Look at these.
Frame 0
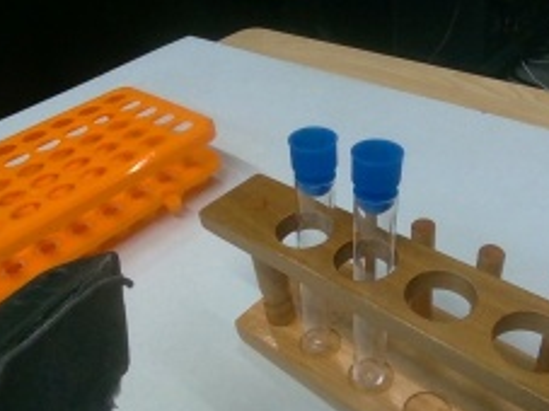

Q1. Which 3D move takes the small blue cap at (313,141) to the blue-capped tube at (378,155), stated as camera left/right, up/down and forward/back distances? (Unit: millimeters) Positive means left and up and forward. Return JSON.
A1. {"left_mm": -20, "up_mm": -7, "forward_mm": -12}

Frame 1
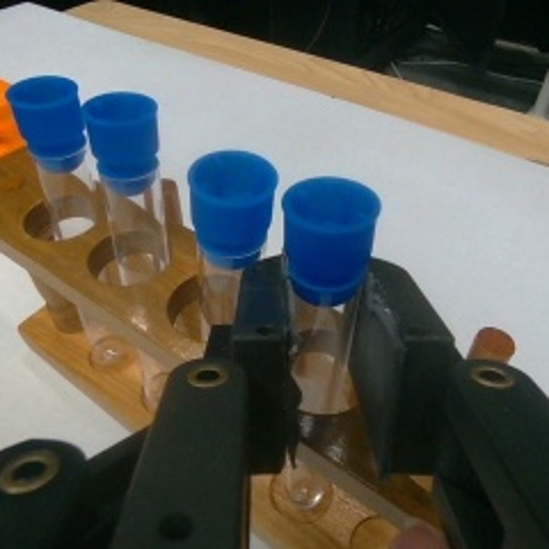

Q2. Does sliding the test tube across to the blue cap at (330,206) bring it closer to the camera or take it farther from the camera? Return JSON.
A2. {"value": "closer"}

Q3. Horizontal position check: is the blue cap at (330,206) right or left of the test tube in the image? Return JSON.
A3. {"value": "right"}

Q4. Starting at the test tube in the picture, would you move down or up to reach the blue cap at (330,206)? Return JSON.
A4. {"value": "down"}

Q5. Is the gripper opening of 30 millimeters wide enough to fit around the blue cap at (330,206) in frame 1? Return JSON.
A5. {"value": true}

